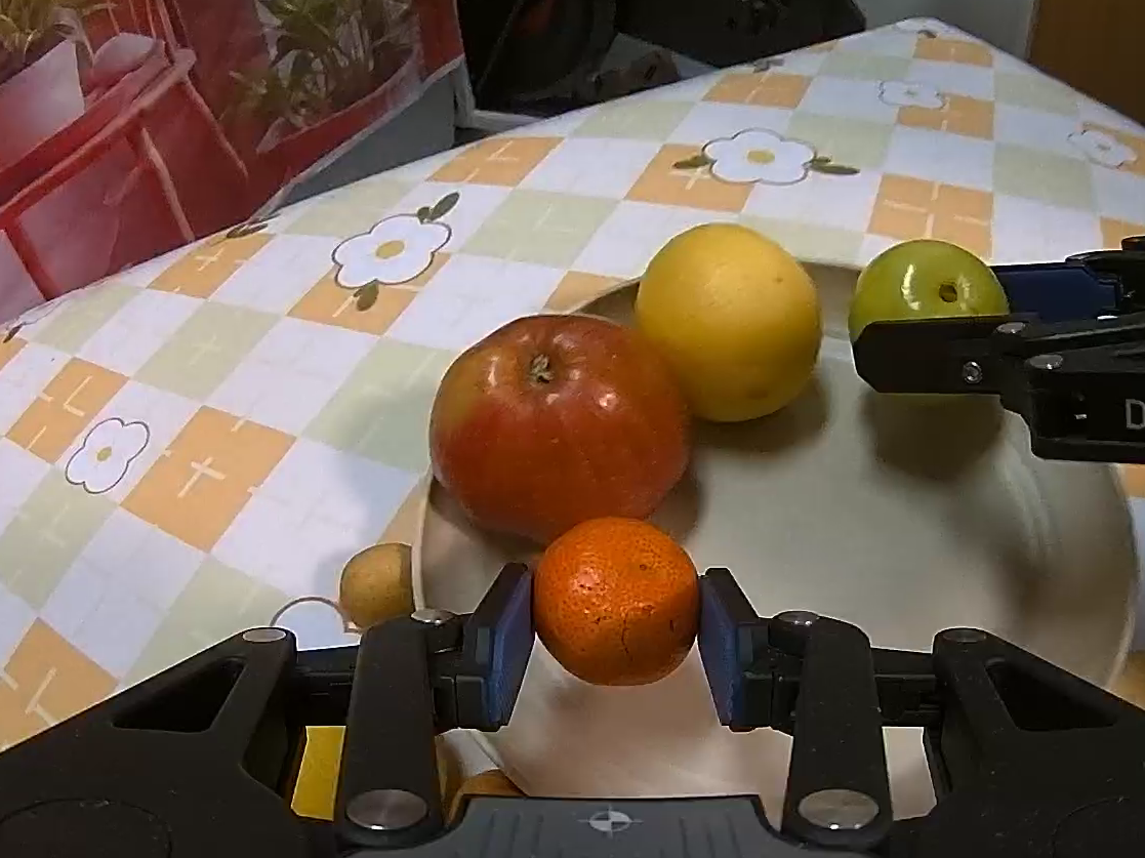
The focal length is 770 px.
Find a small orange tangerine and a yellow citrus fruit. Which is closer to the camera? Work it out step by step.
Small orange tangerine: at (618, 600), depth ≈ 13.7 cm
Yellow citrus fruit: at (728, 336), depth ≈ 20.6 cm
Comparison: 13.7 < 20.6
Answer: small orange tangerine
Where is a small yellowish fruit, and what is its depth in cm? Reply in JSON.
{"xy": [377, 584], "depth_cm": 19.1}
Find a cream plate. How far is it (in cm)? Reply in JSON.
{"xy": [1018, 531], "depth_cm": 19.7}
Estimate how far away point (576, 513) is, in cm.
18.6
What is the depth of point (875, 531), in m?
0.207
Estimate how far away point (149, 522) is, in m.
0.238
